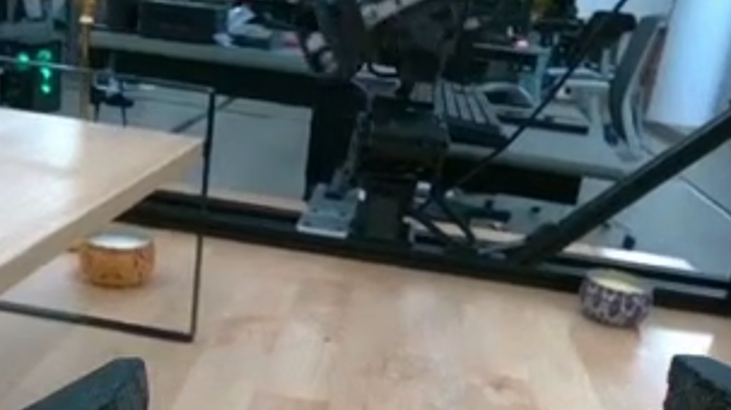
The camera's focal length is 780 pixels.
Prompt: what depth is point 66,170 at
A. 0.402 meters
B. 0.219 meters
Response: A.

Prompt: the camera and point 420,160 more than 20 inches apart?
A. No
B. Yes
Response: B.

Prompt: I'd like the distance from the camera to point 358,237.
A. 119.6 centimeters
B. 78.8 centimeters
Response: B.

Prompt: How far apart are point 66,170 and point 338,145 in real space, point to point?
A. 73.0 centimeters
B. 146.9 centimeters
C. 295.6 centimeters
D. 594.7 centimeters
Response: A.

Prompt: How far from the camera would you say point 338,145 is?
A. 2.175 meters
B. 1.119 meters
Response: B.

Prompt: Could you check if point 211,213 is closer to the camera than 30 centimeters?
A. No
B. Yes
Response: A.

